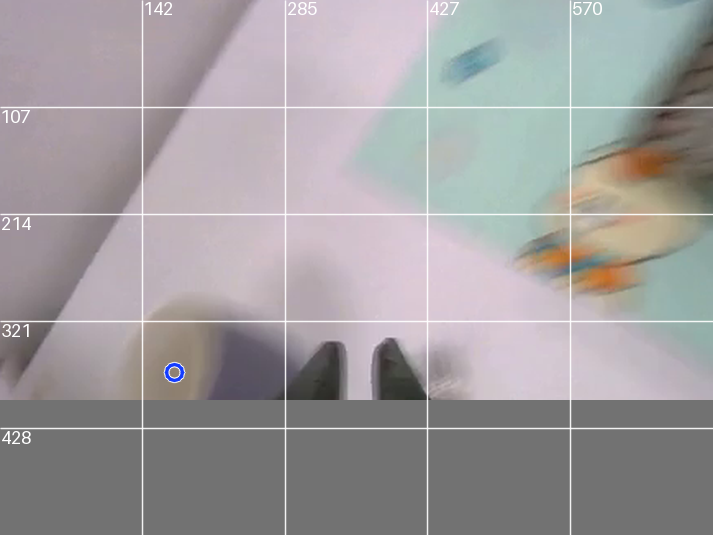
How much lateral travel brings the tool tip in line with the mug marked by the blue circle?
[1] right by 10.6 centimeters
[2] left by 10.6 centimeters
[2]
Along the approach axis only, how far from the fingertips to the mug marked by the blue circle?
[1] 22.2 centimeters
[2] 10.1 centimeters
[2]
